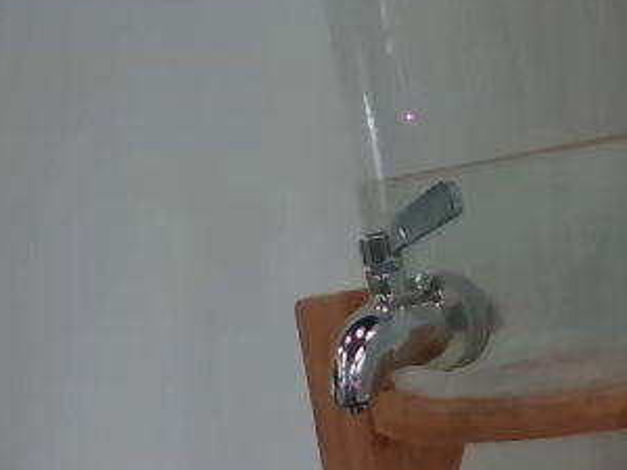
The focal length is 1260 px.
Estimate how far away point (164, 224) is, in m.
0.774
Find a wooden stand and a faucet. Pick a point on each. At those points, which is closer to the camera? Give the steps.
Wooden stand: at (391, 456), depth ≈ 48.2 cm
Faucet: at (433, 316), depth ≈ 41.5 cm
Comparison: 41.5 < 48.2
Answer: faucet
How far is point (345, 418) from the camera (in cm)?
48.6
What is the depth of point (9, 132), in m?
0.855
